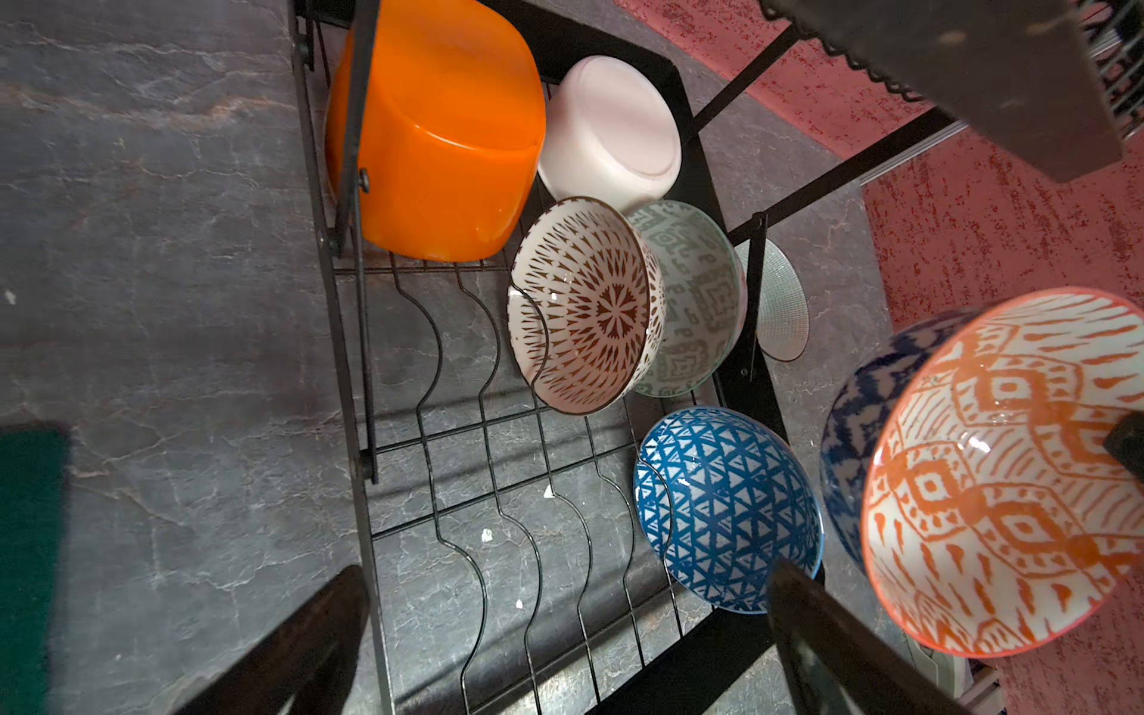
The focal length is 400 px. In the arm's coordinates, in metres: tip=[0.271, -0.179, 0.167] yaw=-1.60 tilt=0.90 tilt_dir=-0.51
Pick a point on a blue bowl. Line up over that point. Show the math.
Blue bowl: at (730, 507)
Spot straight below the gripper: (418, 533)
Offset right in the image ≈ 0.194 m
Offset up in the image ≈ 0.009 m
Image right, in the arm's axes = (cos(yaw), sin(yaw)) = (cos(-1.60), sin(-1.60)) = (-0.029, -1.000)
Image up, in the arm's axes = (-sin(yaw), cos(yaw)) = (1.000, -0.029)
Move = offset right × image right + offset up × image up = 0.194 × (-0.029, -1.000) + 0.009 × (1.000, -0.029) = (0.003, -0.194) m
Goal = tip + move = (0.271, -0.179) + (0.003, -0.194) = (0.274, -0.373) m
Distance to move = √(0.003² + (-0.194)²) = 0.194 m
Lined up already (within 0.02 m)? 0.194 ≥ 0.02, so no
